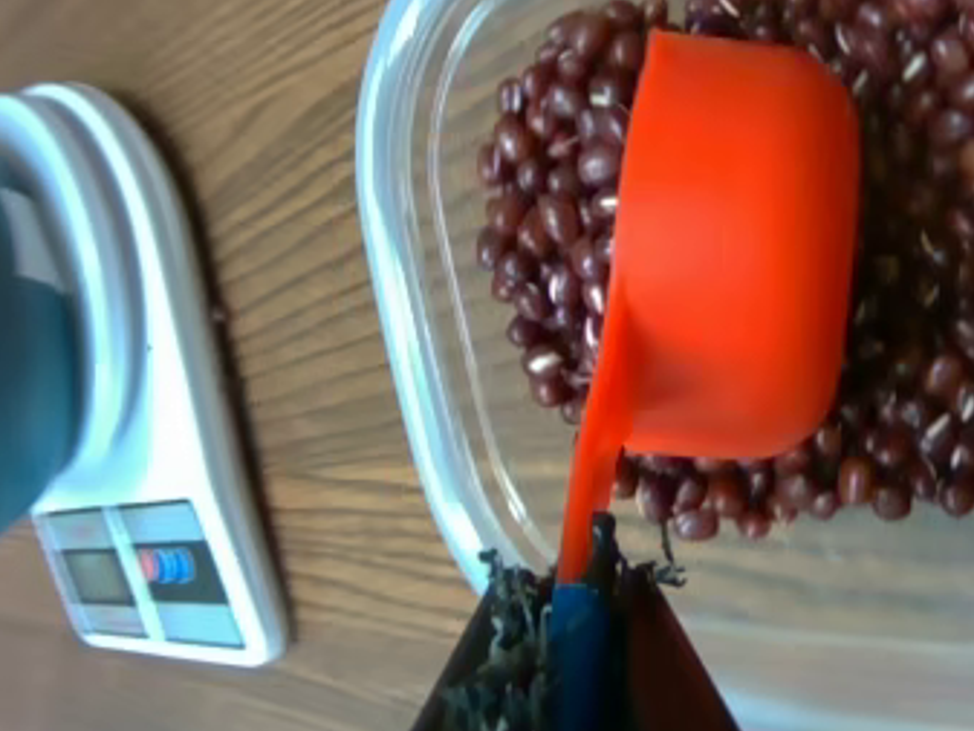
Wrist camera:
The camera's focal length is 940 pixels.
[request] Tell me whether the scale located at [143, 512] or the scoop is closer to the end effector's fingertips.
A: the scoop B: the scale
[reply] A
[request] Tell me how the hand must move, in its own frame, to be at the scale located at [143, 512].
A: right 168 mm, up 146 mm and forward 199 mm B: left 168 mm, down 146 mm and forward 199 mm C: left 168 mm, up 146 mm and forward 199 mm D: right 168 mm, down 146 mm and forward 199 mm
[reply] B
